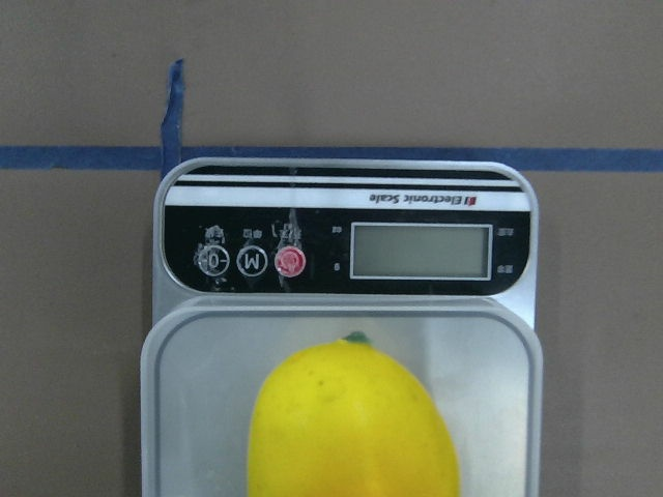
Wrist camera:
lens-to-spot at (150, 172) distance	20.2 cm
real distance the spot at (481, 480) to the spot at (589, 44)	18.1 cm
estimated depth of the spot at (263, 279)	18.2 cm
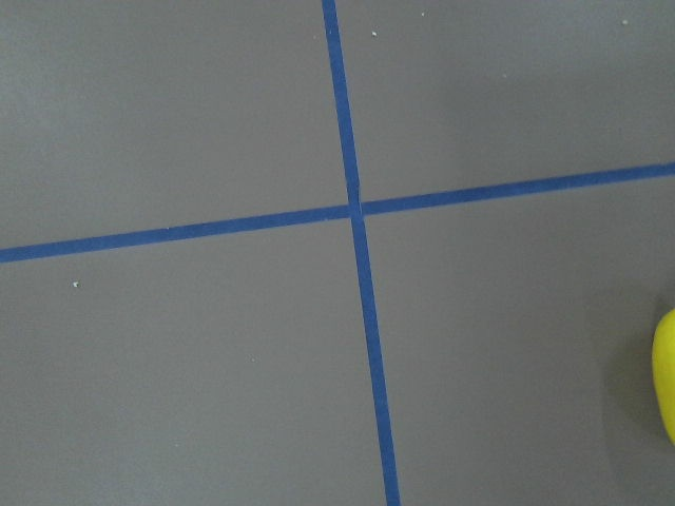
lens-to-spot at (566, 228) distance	36.5 cm
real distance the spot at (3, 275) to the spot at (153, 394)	13.9 cm
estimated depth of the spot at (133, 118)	36.0 cm
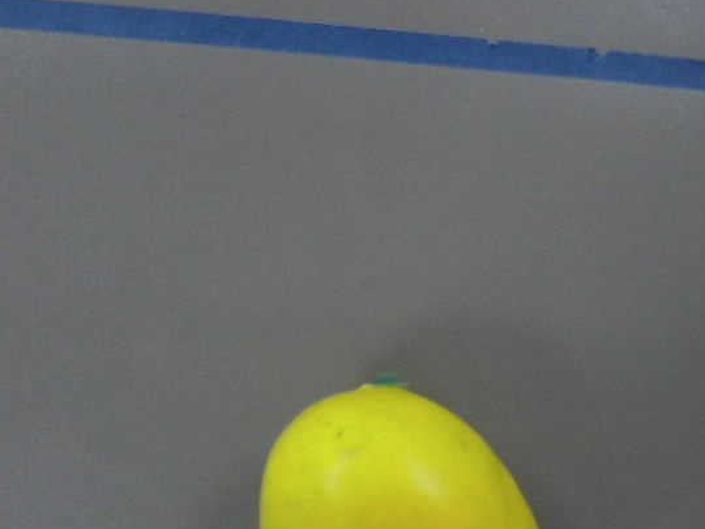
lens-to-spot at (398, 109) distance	18.0 cm
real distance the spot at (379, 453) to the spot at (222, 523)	6.2 cm
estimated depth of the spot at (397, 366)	17.3 cm
